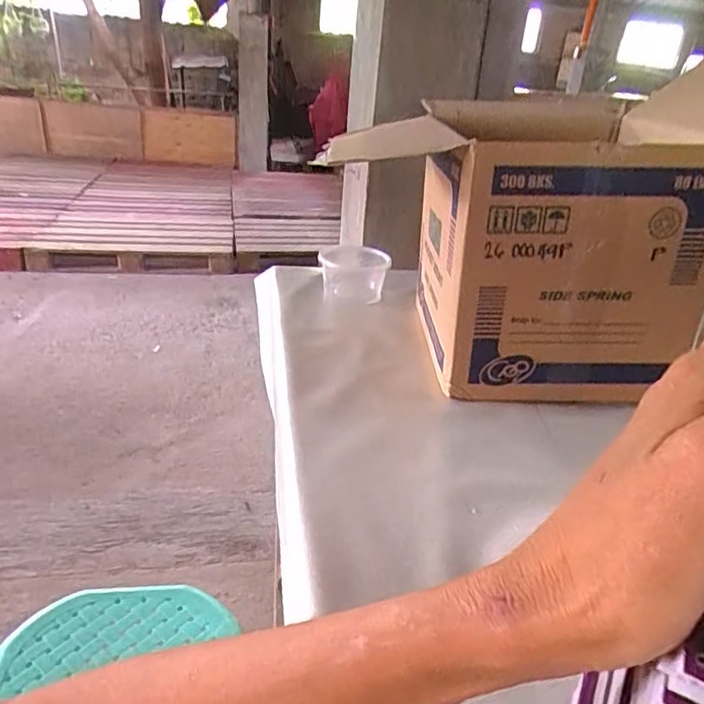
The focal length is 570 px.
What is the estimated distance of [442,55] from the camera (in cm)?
94.0

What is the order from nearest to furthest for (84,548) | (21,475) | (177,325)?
1. (84,548)
2. (21,475)
3. (177,325)

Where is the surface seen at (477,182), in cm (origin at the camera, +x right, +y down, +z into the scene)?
(12.0, -16.1, 53.9)

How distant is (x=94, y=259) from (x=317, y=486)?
2429mm

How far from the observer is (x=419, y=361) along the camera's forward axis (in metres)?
0.721

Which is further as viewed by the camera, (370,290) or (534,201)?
(370,290)

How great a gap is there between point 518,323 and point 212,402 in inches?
59.31

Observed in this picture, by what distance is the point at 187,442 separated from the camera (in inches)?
68.67

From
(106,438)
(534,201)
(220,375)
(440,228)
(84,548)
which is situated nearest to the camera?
(534,201)

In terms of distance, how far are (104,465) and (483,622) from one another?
1.680 m

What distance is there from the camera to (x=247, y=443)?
1767 millimetres

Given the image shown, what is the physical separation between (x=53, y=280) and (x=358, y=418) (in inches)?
85.48

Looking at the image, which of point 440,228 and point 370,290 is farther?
point 370,290

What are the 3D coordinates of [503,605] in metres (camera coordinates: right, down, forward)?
(0.042, 0.071, 0.158)

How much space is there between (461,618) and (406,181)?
0.938 m

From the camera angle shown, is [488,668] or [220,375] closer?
[488,668]

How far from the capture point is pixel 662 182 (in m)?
0.535

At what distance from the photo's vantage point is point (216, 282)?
8.721ft

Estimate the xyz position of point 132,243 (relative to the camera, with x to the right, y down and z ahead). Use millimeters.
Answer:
(-1019, -501, 2620)

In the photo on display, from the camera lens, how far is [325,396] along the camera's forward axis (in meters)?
0.644

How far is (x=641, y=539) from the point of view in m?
0.136

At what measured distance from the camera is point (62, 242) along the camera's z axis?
8.593 feet

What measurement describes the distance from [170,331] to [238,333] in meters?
0.268
